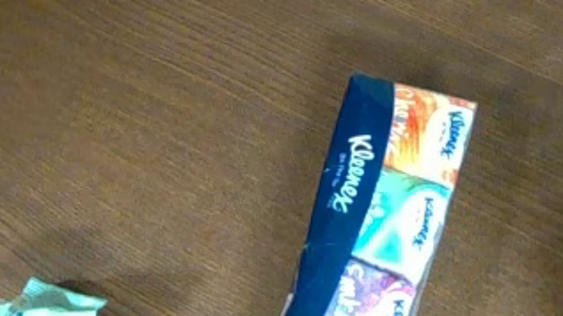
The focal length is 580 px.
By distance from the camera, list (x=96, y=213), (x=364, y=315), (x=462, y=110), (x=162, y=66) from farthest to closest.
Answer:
(x=162, y=66) → (x=96, y=213) → (x=462, y=110) → (x=364, y=315)

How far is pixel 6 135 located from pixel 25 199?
0.161 feet

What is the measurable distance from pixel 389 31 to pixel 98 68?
204mm

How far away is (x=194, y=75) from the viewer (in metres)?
0.40

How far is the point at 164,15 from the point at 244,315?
0.712 ft

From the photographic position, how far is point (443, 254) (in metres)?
0.35

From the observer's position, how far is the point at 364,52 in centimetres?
39.3

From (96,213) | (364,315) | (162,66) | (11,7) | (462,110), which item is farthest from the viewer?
(11,7)

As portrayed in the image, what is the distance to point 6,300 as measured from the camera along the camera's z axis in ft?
1.09

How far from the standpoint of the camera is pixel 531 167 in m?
0.36

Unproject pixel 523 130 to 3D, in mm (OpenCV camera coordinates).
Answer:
(156, -18, 366)

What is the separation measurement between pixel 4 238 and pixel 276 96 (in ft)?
0.65

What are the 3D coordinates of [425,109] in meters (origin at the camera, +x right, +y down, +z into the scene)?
(0.080, -0.027, 0.317)

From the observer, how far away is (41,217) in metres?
0.38

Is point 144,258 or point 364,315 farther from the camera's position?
point 144,258

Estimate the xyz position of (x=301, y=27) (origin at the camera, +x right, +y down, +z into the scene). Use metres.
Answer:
(0.014, -0.091, 0.403)

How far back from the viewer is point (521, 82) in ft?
1.23

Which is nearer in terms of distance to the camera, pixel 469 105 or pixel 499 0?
pixel 469 105

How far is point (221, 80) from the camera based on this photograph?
39.7 cm

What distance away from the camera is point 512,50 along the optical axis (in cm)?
38.3

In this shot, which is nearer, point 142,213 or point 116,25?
point 142,213

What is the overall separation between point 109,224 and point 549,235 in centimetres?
27.6

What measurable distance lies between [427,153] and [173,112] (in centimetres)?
17.5
